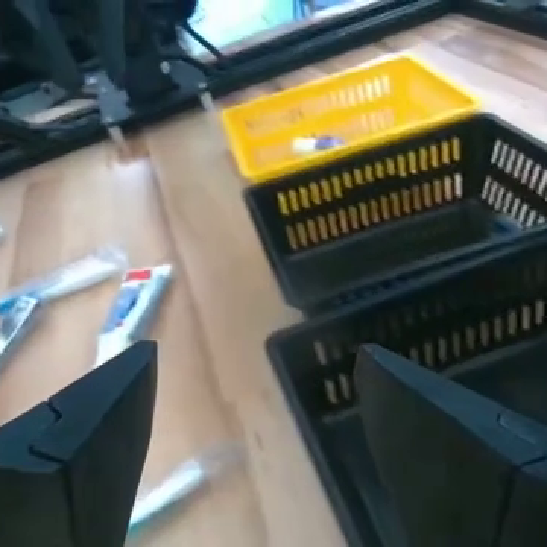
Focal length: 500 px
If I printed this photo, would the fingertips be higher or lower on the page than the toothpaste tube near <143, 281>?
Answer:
lower
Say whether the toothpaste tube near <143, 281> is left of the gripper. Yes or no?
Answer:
yes
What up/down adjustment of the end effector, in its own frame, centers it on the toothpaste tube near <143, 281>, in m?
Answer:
down 0.064 metres
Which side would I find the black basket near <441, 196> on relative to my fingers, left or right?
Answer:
right
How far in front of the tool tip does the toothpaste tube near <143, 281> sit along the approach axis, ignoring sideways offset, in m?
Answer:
0.215 metres
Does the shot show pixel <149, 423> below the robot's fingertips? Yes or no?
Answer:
yes
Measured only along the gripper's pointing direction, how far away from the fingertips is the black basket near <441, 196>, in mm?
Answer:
214 millimetres
